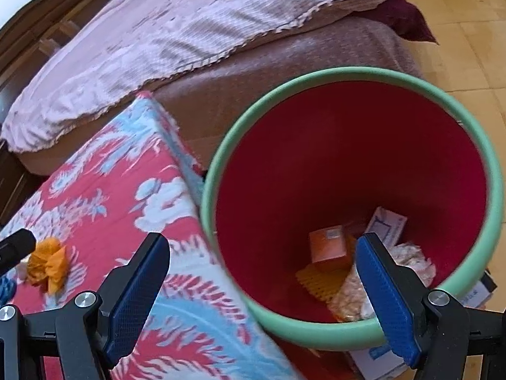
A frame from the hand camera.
The true width of the orange box located at (x=330, y=254) is 4.7 centimeters.
